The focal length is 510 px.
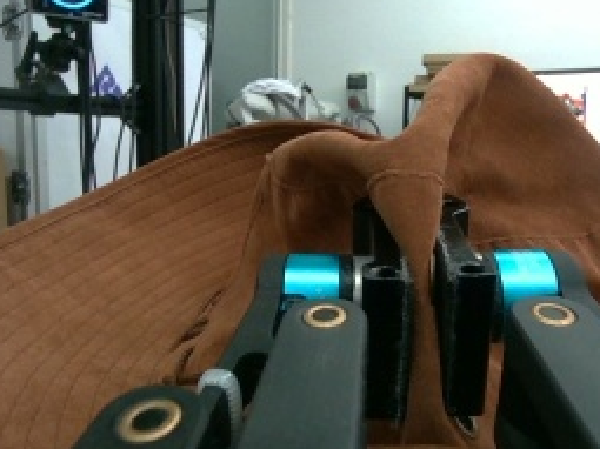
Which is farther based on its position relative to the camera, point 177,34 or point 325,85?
point 325,85

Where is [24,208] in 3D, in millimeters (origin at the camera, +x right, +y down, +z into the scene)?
(-826, -51, 1633)

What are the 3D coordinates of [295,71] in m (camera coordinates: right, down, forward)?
(-0.026, -1.063, 3.556)

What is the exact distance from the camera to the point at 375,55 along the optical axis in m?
3.212

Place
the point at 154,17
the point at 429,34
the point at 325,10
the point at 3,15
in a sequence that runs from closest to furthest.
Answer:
the point at 154,17 < the point at 3,15 < the point at 429,34 < the point at 325,10

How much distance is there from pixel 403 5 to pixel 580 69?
1.919 m

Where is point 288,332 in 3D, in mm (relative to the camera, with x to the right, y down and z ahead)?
(-1, 14, 69)

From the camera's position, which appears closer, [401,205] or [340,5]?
[401,205]

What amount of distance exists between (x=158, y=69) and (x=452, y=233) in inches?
44.70

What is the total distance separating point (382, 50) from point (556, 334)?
3344mm

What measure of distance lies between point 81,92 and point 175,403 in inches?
42.04

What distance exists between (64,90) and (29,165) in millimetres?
695

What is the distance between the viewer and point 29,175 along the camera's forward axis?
5.302ft

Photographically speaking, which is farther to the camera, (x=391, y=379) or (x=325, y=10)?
(x=325, y=10)

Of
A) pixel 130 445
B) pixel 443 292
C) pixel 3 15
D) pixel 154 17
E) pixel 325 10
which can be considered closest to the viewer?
pixel 130 445

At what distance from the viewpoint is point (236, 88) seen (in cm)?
328.0

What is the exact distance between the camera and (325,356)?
64mm

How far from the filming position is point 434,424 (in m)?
0.087

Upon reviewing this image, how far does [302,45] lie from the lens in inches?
137.94

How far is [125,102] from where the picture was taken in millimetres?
1138

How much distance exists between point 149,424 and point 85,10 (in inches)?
40.48

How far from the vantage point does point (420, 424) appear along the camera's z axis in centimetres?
8.8

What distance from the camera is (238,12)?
10.687 feet
